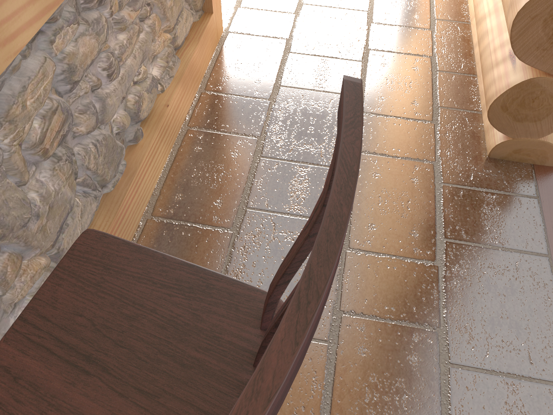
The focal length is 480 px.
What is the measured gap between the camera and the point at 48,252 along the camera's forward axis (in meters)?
1.46

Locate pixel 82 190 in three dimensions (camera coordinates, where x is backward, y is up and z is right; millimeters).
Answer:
(-1615, 57, -655)

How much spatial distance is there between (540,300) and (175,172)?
156cm

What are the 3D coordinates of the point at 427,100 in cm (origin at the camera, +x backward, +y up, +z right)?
(-246, 55, 77)

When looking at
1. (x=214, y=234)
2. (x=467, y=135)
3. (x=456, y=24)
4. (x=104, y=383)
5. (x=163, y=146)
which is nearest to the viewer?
(x=104, y=383)

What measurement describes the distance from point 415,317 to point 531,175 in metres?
0.94

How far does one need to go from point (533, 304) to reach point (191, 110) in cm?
172

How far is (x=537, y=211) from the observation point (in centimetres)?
203

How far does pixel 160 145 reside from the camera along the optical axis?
206 cm

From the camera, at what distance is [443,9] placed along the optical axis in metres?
2.99

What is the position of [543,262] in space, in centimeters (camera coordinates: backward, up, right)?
(-188, -22, 105)

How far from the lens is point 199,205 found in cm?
202

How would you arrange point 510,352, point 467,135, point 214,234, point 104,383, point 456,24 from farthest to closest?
point 456,24
point 467,135
point 214,234
point 510,352
point 104,383

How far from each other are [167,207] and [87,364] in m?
1.29

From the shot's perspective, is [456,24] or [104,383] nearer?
[104,383]

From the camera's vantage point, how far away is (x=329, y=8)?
2968 millimetres

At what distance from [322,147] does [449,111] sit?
2.32ft

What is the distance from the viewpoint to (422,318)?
5.67 feet

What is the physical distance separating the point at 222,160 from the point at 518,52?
127cm

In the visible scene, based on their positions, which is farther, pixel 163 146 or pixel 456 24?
pixel 456 24

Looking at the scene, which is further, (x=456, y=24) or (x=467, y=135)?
(x=456, y=24)

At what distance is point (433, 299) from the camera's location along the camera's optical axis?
177 centimetres

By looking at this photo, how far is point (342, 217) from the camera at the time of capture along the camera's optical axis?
35 cm
